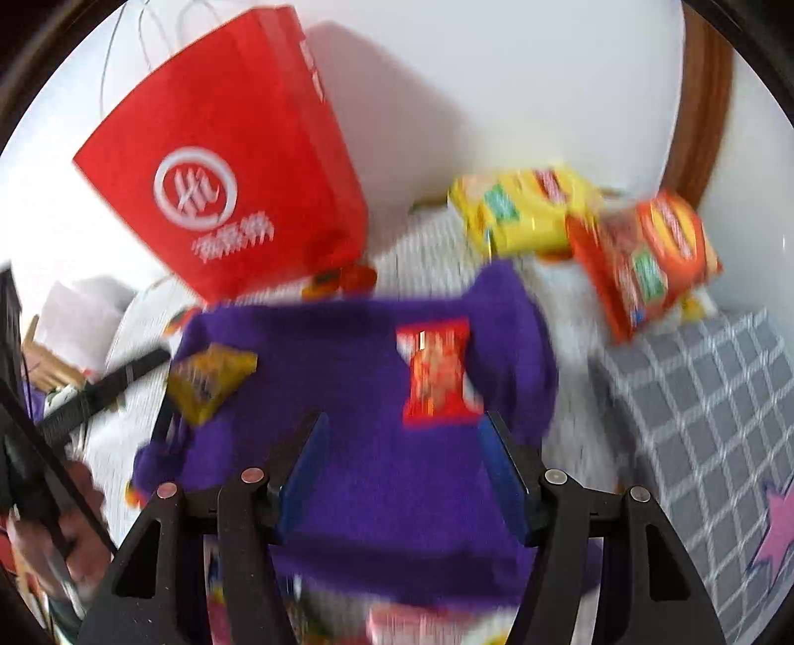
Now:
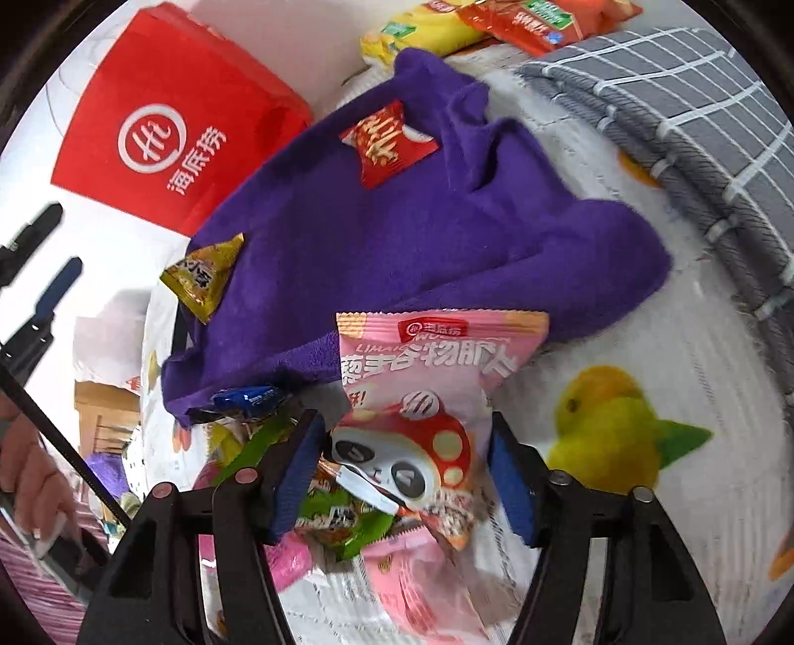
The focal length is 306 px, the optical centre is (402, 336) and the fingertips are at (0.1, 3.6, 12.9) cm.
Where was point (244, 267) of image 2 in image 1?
[249, 399]
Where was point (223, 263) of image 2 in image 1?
[228, 386]
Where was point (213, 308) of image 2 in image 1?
[205, 420]
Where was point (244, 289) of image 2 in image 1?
[243, 426]
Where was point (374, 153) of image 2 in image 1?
[426, 396]
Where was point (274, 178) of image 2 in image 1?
[310, 321]
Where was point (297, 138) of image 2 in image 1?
[352, 300]
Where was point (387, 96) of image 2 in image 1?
[459, 311]
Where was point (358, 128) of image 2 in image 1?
[419, 349]
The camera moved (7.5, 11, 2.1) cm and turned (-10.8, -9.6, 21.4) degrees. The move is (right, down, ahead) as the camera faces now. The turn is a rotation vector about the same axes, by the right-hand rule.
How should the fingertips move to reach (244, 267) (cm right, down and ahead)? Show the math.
Match in image 1: (249, 399)
Lens distortion: too large to triangulate
Depth ~ 25.1 cm
Right of the camera ~ -14.6 cm
Down from the camera ~ -6.5 cm
From the fingertips = (right, down, depth) - fingertips = (-14.6, -6.5, 25.1) - (0.1, 3.6, 12.9) = (-14.7, -10.1, 12.2) cm
If I closed now, would that point be between the fingertips? no
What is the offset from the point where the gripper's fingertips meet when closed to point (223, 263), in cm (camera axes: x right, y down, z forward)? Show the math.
Match in image 1: (228, 386)
Lens distortion: too large to triangulate
Depth ~ 24.7 cm
Right of the camera ~ -16.9 cm
Down from the camera ~ -6.9 cm
From the fingertips = (right, down, depth) - fingertips = (-16.9, -6.9, 24.7) - (0.1, 3.6, 12.9) = (-17.0, -10.5, 11.8) cm
If I closed now, would that point be between the fingertips? no
